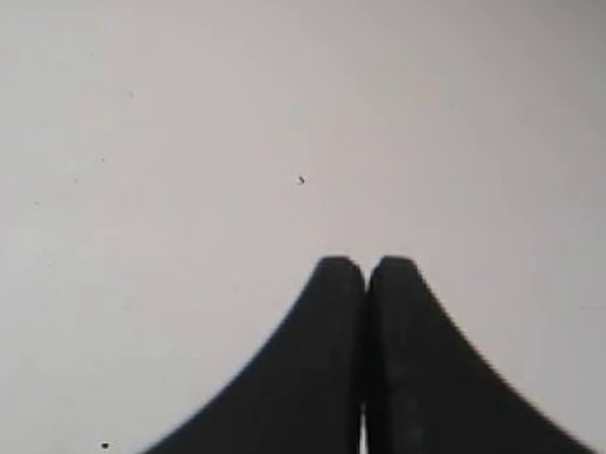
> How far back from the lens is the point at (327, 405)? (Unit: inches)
Its depth is about 3.1 in.
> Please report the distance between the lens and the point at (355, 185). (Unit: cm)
45.0 cm from the camera.
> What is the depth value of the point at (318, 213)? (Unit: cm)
Roughly 43.4 cm.
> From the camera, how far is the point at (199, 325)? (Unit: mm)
Approximately 379 mm.
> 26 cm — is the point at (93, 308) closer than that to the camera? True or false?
False
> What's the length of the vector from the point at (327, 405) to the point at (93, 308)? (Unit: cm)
It comes to 32.2 cm.
